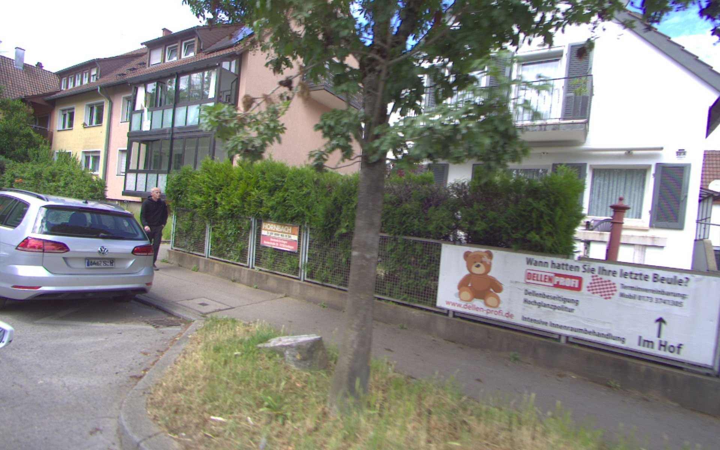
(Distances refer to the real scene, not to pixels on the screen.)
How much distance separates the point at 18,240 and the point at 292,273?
12.8ft

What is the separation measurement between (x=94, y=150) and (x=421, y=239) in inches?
929

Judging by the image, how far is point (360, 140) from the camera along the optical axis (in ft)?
9.04

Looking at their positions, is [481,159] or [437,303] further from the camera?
[437,303]

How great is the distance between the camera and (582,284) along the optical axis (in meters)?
4.44

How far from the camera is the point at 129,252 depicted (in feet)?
16.1

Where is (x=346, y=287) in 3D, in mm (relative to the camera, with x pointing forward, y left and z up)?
(6706, 272, -911)

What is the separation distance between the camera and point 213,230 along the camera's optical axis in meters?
8.34

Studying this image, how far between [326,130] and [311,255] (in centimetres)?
452

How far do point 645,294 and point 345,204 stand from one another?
4.21 m

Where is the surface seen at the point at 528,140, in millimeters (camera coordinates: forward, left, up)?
(2504, -1126, 617)

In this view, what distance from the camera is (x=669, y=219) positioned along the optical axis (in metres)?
7.80

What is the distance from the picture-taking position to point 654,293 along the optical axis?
4.03 meters

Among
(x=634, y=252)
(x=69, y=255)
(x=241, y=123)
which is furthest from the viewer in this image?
(x=634, y=252)

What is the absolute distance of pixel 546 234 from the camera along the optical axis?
4502 millimetres

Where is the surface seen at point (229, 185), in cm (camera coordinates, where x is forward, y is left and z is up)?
(797, 285, 103)

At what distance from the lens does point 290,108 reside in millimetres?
2277

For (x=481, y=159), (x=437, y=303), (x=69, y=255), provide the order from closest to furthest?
(x=481, y=159) → (x=69, y=255) → (x=437, y=303)

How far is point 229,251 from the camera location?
8.06 m

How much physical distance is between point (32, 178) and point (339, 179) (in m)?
16.0

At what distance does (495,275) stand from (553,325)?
89 centimetres

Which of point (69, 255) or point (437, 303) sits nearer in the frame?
point (69, 255)
